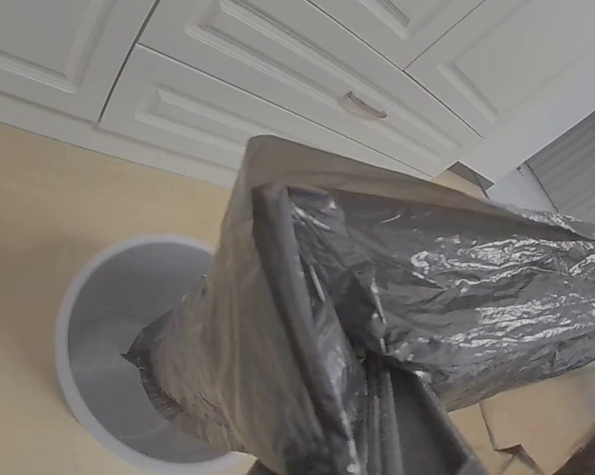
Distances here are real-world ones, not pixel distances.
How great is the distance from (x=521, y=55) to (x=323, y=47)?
434 millimetres

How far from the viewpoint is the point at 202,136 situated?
24.34 inches

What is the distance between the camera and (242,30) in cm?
43.7

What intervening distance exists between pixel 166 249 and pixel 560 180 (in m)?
6.436

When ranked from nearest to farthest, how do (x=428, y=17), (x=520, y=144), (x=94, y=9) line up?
(x=94, y=9) < (x=428, y=17) < (x=520, y=144)

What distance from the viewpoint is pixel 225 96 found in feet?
1.779

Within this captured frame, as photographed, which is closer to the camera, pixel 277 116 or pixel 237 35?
pixel 237 35

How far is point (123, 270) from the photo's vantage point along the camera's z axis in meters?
0.356

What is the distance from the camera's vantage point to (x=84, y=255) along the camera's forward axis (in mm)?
527

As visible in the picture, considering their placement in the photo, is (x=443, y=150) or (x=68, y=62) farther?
(x=443, y=150)

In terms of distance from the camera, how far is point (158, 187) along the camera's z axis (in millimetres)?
672

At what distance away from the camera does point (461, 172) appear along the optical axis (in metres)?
2.038

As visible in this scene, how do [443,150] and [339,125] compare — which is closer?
[339,125]

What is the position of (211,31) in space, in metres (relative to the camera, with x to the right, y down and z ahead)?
(-0.131, -0.280, 0.430)

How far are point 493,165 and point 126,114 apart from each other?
2211 millimetres

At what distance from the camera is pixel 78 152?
0.586 meters

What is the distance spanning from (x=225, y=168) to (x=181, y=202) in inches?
4.52

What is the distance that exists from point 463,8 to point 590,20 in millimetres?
353

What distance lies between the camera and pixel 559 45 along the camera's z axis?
52.4 cm

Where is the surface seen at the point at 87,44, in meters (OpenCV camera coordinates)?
(-0.307, -0.250, 0.406)

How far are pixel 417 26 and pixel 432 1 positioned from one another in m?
0.050

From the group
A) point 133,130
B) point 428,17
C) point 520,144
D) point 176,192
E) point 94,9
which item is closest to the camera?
point 94,9

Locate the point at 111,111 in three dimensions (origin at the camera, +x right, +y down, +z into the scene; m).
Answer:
(-0.315, -0.192, 0.521)
